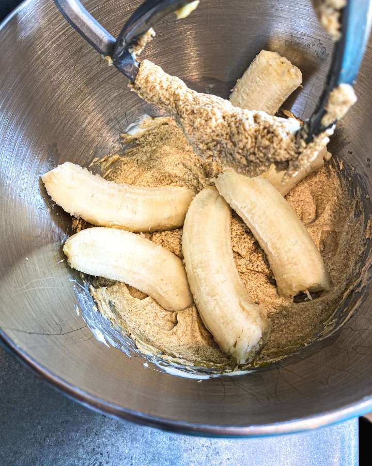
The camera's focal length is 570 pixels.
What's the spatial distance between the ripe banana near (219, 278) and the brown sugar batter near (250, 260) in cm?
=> 3.6
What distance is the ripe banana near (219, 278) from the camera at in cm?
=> 33.8
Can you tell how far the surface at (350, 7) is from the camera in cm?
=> 22.1
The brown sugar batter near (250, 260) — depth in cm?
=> 36.6
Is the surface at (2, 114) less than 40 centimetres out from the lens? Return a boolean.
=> True
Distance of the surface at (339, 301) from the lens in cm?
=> 34.4
